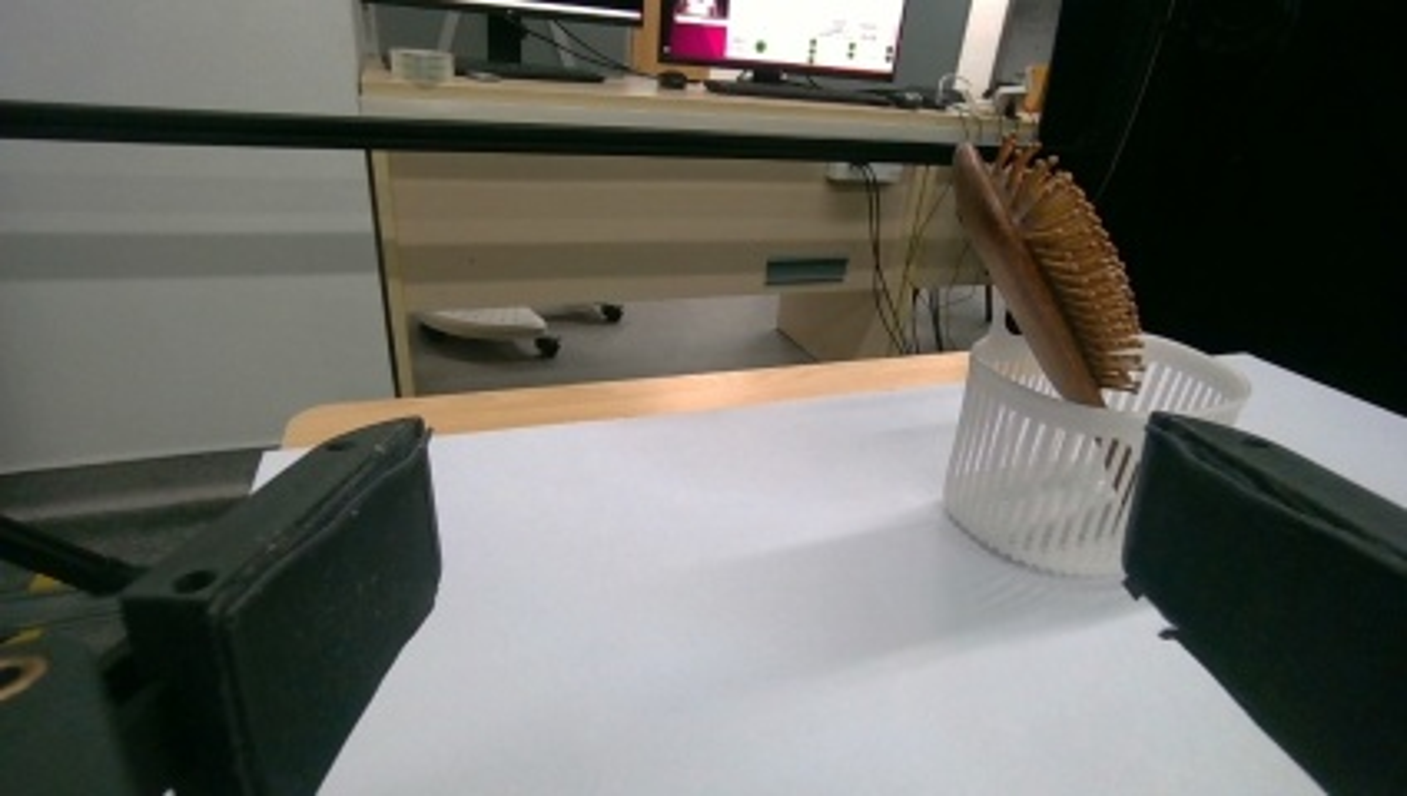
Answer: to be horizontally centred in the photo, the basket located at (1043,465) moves left.
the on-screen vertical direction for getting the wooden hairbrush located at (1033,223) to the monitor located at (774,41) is up
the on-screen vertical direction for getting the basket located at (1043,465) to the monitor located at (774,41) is up
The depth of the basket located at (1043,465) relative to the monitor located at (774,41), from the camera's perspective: closer.
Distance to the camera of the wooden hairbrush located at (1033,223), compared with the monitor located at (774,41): closer.
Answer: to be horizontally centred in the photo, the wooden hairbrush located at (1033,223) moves left.
